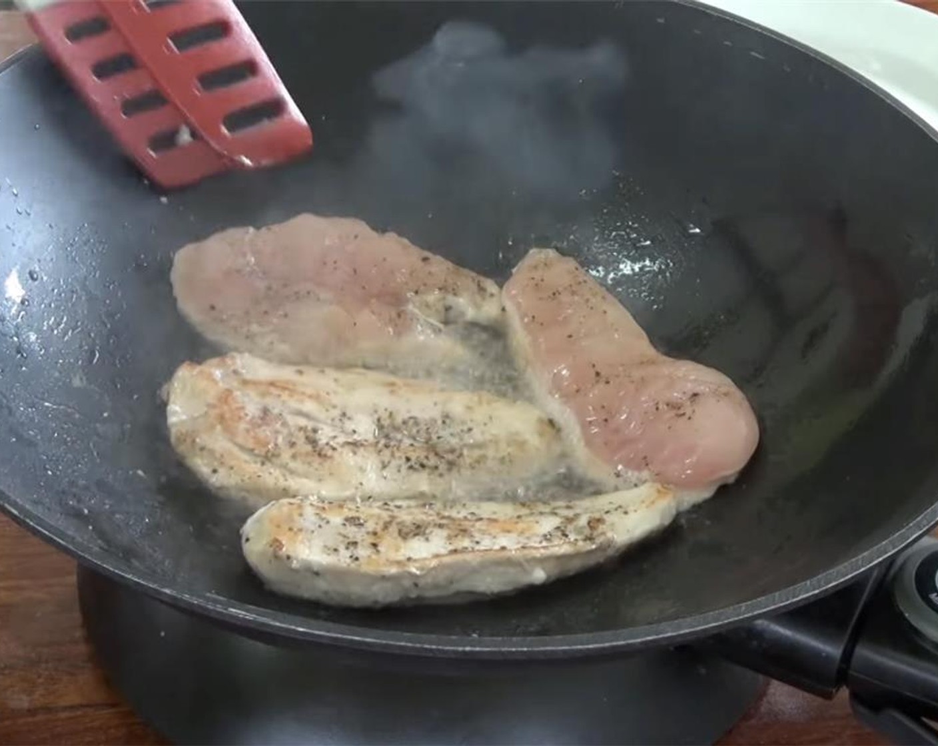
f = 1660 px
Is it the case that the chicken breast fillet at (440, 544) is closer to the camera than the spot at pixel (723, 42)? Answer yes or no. Yes.
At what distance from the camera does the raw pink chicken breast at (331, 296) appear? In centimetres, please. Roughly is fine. It's about 68 centimetres away.
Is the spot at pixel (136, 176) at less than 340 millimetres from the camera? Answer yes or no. No.
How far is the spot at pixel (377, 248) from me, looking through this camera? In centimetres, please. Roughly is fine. It's about 69 centimetres away.
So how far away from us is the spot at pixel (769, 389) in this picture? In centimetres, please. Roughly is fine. I'd estimate 66 centimetres.
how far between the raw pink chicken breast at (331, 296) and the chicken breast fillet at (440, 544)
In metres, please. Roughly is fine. Somewhere around 0.16 metres.
